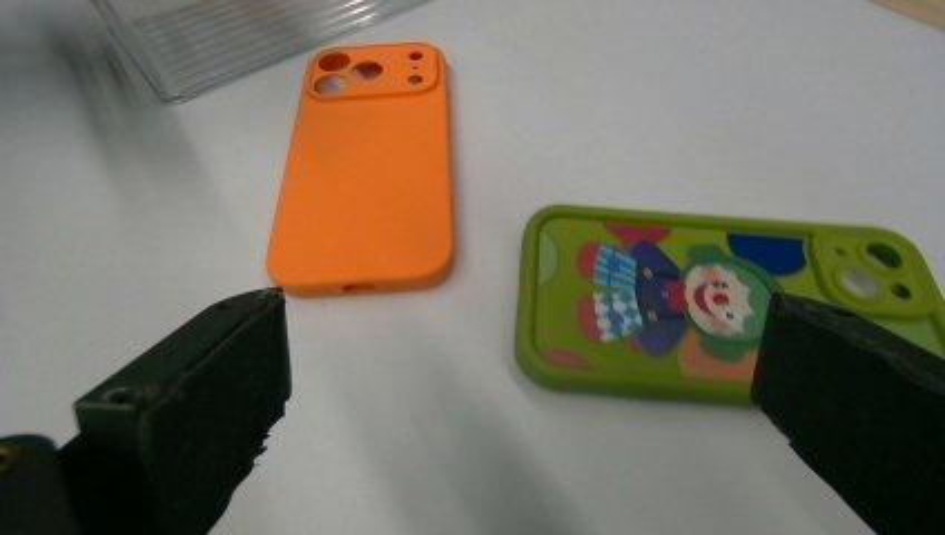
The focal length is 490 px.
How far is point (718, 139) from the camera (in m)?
0.24
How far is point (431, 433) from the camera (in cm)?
16.5
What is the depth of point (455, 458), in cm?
16.0
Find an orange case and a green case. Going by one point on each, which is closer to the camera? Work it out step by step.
Orange case: at (362, 226), depth ≈ 20.0 cm
Green case: at (647, 284), depth ≈ 18.0 cm
Comparison: 18.0 < 20.0
Answer: green case
